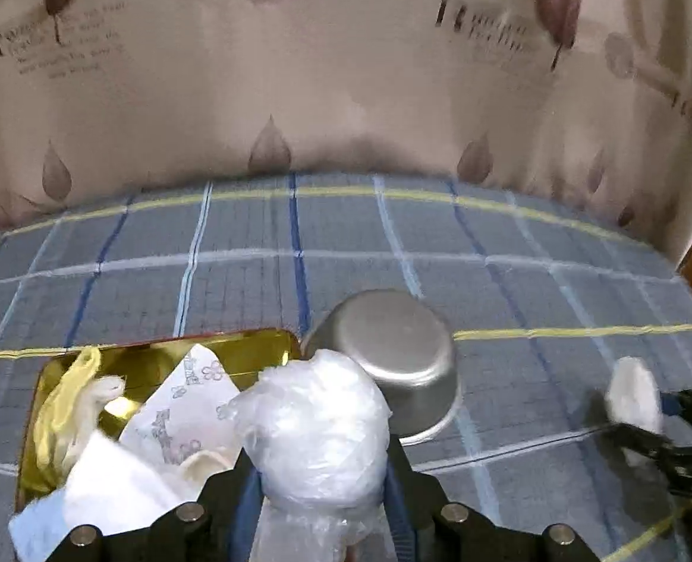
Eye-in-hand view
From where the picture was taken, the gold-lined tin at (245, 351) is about 0.212m away.
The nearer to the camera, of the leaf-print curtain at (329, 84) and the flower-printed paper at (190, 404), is the flower-printed paper.
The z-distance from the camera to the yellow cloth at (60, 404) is 0.137m.
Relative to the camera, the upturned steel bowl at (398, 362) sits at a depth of 0.221m.
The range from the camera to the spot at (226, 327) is 0.273m.
